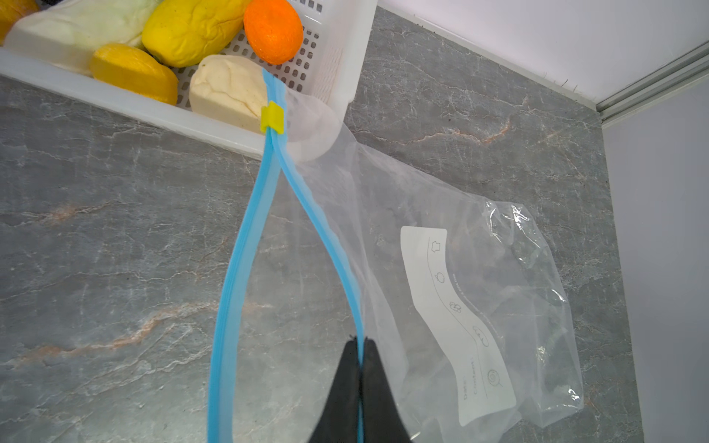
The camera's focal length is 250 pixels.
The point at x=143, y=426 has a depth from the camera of nineteen centimetres.
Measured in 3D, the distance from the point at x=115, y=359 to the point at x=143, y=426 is five centimetres.
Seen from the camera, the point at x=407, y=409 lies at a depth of twenty-five centimetres.
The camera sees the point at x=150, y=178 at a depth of twenty-three centimetres.
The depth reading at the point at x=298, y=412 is twenty-two centimetres.
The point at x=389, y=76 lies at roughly thirty-four centimetres from the camera.
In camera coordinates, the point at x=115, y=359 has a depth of twenty centimetres.
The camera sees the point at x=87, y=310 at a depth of twenty centimetres.
